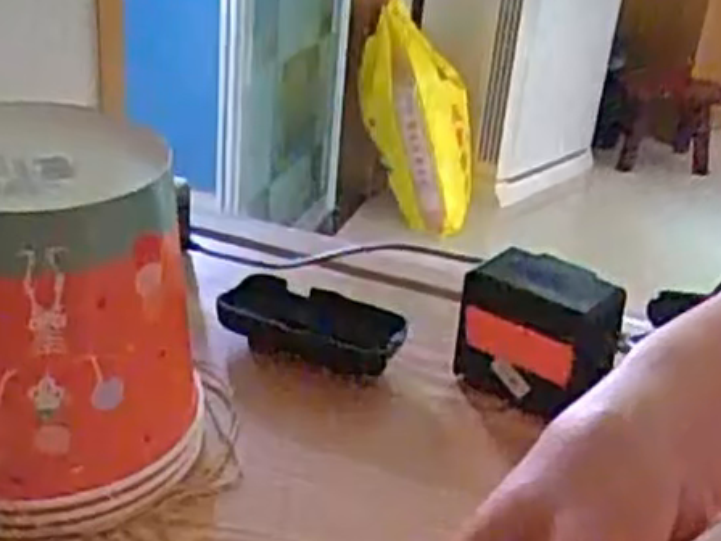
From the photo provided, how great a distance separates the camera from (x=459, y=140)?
274.9cm

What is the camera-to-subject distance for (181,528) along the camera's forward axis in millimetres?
486

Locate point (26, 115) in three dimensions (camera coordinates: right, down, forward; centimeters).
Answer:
(-16.4, -7.5, 52.2)

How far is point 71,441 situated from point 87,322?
56 millimetres

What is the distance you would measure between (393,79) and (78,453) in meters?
2.217

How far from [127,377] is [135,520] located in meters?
0.068

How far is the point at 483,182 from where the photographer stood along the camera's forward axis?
2.877m

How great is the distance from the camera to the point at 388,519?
51.1 centimetres

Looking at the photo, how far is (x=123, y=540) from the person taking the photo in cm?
47.0

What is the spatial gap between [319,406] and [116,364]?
157mm

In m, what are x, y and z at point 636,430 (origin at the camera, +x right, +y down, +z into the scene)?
(0.081, 0.047, 0.317)

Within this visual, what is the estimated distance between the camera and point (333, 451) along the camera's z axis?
559mm

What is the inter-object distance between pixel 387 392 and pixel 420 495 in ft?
0.277

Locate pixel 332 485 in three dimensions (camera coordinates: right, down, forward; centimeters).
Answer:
(-1.4, 10.8, 53.3)

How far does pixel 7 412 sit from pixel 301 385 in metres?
0.195

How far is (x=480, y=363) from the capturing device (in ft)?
2.011

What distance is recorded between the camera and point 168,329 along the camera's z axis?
1.573 feet

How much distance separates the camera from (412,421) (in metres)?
0.585
